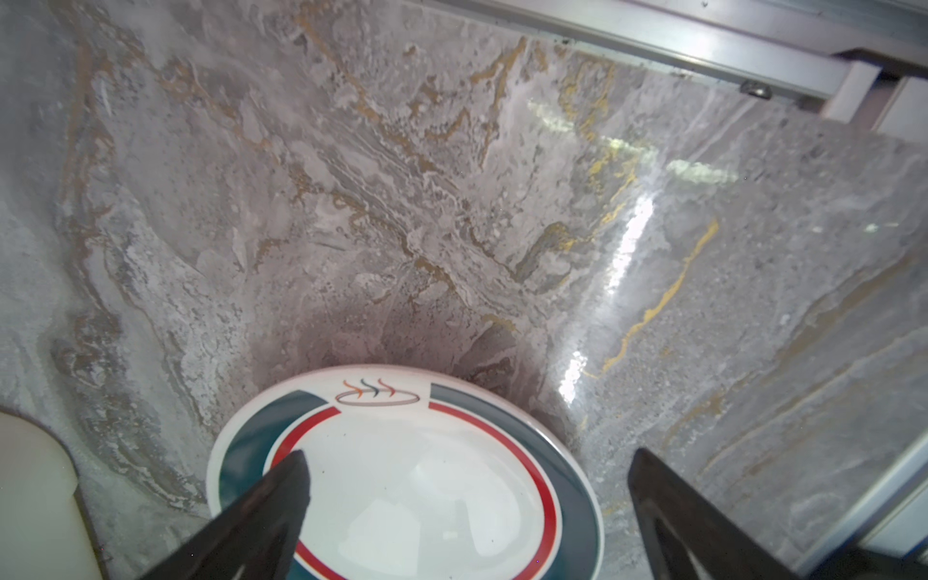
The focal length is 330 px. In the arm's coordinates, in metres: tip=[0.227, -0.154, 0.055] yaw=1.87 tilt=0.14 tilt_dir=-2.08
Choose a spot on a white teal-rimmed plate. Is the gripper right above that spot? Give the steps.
White teal-rimmed plate: at (449, 490)
Spot straight below the gripper: (471, 396)
Gap right in the image: about -0.011 m
Gap up in the image: about -0.064 m
Image right, in the arm's axes = (cos(yaw), sin(yaw)) = (cos(1.87), sin(1.87)) = (-0.295, 0.956)
Image up, in the arm's axes = (-sin(yaw), cos(yaw)) = (-0.956, -0.295)
Move = gap right * image right + gap up * image up = -0.011 * (-0.295, 0.956) + (-0.064) * (-0.956, -0.295) = (0.064, 0.008) m
New position = tip + move = (0.227, -0.154) + (0.064, 0.008) = (0.291, -0.146) m
Length of the move = sqrt(0.064^2 + 0.008^2) = 0.064 m
Lined up (within 0.02 m)? 0.064 >= 0.02, so no
